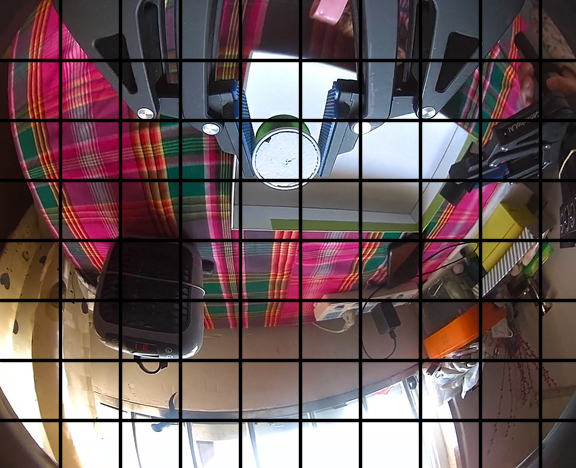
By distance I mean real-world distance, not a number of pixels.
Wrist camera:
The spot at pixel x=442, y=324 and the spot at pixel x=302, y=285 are 45 cm apart.
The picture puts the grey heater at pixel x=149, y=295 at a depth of 17 cm.
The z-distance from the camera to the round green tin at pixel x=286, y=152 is 10 cm.
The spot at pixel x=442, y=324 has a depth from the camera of 46 cm.
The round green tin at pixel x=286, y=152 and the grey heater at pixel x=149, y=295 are 18 cm apart.
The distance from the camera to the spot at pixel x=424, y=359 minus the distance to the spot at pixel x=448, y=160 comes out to 26 cm.
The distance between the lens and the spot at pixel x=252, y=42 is 12 cm.
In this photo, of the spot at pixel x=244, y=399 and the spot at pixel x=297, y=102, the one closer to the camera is the spot at pixel x=297, y=102.
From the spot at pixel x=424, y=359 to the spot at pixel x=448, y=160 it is 58 cm.
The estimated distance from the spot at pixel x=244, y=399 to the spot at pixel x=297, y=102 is 52 cm.
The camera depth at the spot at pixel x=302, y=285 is 36 cm.
